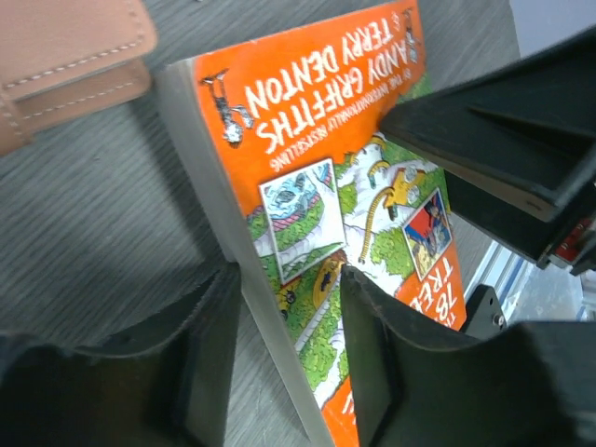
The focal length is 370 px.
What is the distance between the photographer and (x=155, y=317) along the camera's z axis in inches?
3.45

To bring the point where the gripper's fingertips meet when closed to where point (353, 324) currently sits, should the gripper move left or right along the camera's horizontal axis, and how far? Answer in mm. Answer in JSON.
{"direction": "right", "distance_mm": 21}

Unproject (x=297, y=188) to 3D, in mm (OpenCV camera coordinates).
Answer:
(-1, -14, 136)

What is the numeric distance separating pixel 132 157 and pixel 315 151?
0.065 m

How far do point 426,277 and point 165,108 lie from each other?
0.157 meters

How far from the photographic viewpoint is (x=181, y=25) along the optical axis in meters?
0.127

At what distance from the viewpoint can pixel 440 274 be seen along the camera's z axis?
21.4 centimetres

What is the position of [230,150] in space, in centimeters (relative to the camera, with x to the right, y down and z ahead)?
(-2.2, -2.4, 11.6)

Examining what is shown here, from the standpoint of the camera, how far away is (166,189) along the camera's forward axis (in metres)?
0.132

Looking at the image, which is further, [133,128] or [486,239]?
[486,239]

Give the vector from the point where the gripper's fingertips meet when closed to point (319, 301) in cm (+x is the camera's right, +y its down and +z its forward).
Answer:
(1.2, 1.3, 0.3)

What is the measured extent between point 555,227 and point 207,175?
160 mm

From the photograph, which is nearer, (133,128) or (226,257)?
(133,128)

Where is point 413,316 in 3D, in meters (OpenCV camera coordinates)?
(0.028, 0.022, 0.089)

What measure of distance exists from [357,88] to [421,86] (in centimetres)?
5.0

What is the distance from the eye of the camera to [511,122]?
127 mm

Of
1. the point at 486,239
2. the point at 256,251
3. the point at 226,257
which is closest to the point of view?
the point at 256,251

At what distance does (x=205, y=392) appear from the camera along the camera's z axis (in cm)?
8.7

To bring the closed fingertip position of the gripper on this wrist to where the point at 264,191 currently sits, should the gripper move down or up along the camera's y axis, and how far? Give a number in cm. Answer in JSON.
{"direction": "up", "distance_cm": 3.0}

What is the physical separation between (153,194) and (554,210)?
13.1 cm

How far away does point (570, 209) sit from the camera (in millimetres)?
159

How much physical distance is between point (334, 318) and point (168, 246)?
76mm

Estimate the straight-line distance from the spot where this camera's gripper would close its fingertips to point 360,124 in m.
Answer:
0.068

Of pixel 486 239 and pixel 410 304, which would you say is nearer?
pixel 410 304

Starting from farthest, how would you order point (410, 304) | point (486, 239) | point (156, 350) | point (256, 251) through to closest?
point (486, 239) > point (410, 304) > point (256, 251) > point (156, 350)

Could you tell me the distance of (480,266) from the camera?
0.303 m

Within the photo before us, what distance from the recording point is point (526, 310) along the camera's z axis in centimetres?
37.5
